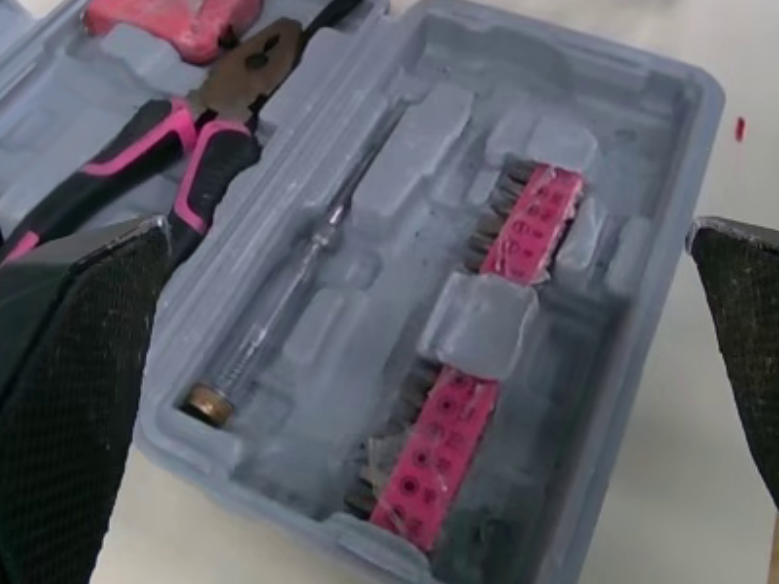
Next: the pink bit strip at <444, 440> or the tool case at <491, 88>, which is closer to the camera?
The pink bit strip is closer to the camera.
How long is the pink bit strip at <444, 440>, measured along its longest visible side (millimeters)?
It's about 44 mm long.
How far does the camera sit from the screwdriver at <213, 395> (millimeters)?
Estimated at 213 mm.
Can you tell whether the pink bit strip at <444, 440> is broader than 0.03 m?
no
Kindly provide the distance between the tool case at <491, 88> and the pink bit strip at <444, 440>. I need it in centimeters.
About 13 cm, straight-line.
